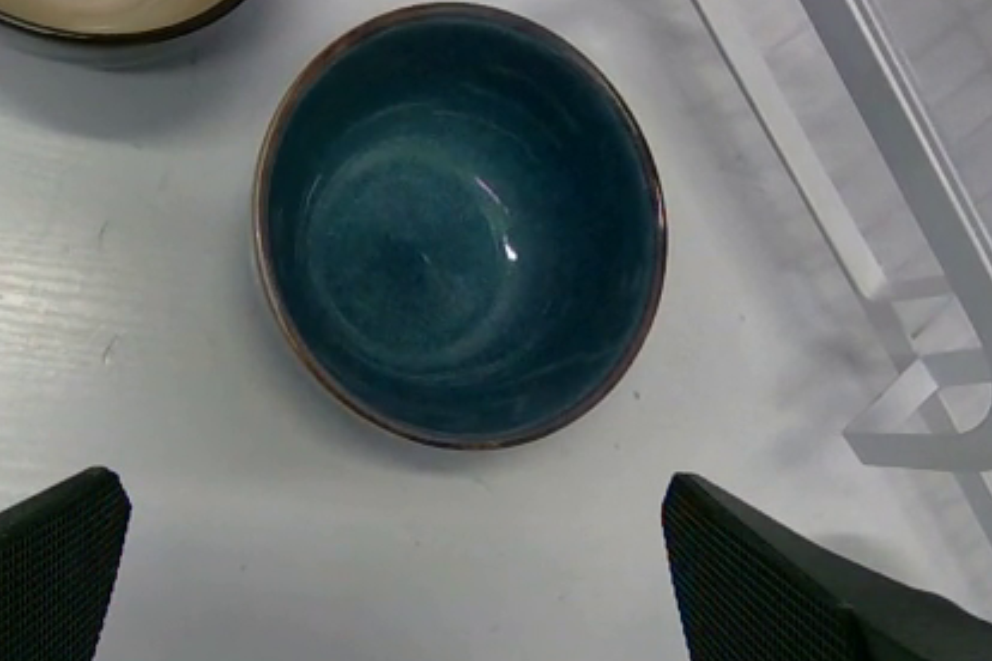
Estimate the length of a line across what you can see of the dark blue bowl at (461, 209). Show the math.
Real span ≈ 13.8 cm
Edges: (460, 5), (460, 446)
Apparent span = 446 - 5 = 441 px
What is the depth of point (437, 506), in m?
0.352
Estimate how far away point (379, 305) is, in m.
0.340
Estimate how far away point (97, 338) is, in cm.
31.1
